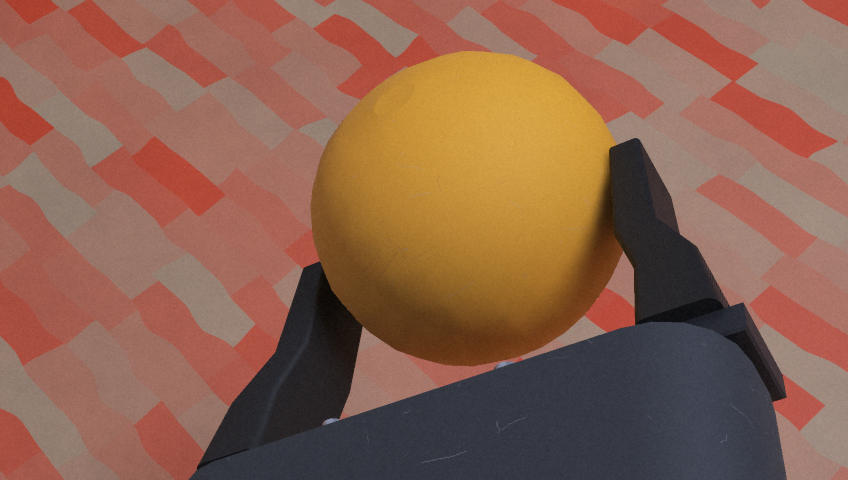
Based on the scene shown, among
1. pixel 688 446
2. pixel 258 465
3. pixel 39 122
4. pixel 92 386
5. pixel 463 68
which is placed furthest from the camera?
pixel 39 122

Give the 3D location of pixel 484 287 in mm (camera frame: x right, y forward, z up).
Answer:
(11, 225, -9)

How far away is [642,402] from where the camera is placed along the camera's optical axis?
169 millimetres

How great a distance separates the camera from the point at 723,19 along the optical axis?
22.60 inches

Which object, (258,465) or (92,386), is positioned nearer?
(258,465)

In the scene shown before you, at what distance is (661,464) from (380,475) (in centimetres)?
4.7

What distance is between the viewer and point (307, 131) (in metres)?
0.552

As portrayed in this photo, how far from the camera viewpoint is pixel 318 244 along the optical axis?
9.66 inches

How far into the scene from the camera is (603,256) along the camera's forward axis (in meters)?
0.236

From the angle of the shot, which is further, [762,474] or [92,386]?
[92,386]

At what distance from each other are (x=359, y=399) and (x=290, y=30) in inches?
8.58

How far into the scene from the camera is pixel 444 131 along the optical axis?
0.226 meters

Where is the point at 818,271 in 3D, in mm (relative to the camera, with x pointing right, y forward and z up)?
(158, 479, -13)

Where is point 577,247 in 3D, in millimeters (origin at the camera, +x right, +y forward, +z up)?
(29, 229, -1)

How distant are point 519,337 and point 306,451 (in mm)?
54

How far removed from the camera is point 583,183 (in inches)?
9.01

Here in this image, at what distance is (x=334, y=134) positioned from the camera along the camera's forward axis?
25.0 centimetres

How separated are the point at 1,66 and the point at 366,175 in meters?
0.425

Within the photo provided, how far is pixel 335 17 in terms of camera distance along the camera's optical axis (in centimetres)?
59.9

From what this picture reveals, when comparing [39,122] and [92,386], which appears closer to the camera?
[92,386]

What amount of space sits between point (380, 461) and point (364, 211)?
0.057 m

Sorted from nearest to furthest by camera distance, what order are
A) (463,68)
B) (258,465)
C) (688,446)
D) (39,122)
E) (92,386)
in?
(688,446) → (258,465) → (463,68) → (92,386) → (39,122)

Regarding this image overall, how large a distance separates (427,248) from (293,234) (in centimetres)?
29.6
